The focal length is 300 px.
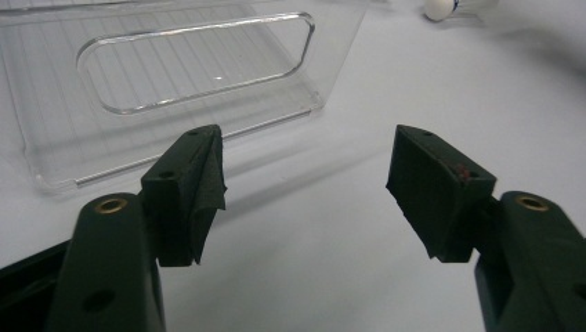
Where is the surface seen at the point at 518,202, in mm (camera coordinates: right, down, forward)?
(55, 9, 72)

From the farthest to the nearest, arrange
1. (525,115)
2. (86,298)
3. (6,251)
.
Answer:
(525,115)
(6,251)
(86,298)

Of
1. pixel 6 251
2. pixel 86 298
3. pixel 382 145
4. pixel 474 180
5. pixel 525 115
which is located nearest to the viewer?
pixel 86 298

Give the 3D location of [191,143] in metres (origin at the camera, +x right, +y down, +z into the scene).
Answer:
(-0.032, -0.007, 0.093)

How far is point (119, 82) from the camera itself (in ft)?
0.540

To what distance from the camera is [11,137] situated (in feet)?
0.442

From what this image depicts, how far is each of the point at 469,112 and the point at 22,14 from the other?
299 millimetres

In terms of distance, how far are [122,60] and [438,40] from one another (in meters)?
0.260

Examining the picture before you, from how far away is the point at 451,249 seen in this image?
8.1 cm

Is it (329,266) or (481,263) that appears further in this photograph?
(329,266)

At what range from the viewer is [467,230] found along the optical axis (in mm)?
78

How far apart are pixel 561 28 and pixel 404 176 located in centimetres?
42.0

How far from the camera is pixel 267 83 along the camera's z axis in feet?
0.625

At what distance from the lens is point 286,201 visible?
5.94 inches

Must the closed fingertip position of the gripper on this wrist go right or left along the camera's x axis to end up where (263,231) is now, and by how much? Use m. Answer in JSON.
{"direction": "left", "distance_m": 0.019}

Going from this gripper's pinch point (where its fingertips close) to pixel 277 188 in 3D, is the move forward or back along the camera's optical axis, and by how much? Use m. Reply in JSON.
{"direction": "forward", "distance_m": 0.045}

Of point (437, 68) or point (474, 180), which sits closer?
point (474, 180)

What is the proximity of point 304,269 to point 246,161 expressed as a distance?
6.2 centimetres

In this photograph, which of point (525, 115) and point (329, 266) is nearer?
point (329, 266)

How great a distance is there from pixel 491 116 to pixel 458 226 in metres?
0.194

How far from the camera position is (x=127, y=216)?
6.9cm

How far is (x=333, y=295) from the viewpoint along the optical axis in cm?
13.1

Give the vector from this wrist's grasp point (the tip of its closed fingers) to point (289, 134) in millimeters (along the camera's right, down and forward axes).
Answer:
(-7, -14, 66)

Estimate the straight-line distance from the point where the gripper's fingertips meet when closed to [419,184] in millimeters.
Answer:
39

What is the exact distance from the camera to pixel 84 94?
155mm

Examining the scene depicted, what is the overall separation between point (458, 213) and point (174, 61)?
17.4 cm

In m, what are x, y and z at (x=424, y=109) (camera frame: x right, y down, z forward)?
(0.094, -0.041, 0.215)
